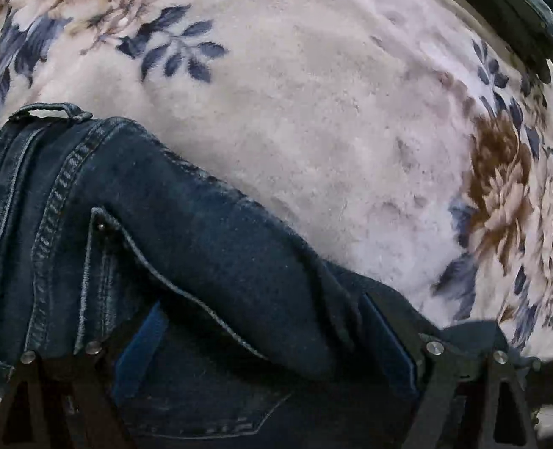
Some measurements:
In camera coordinates, the spot at pixel (x=114, y=25) has a depth of 0.108 m.
In camera coordinates, the floral blanket at (x=324, y=111) has a depth of 0.130 m.
In camera coordinates, the spot at pixel (x=153, y=92) has a depth of 0.116 m.
In camera coordinates, the spot at pixel (x=163, y=286) has a depth of 0.095 m.
In camera coordinates, the spot at pixel (x=408, y=163) has a depth of 0.140 m.
In camera coordinates, the spot at pixel (x=431, y=356) has a depth of 0.064 m.
The segment joining the floral blanket at (x=324, y=111) and the spot at pixel (x=431, y=356) has a length of 0.124 m.
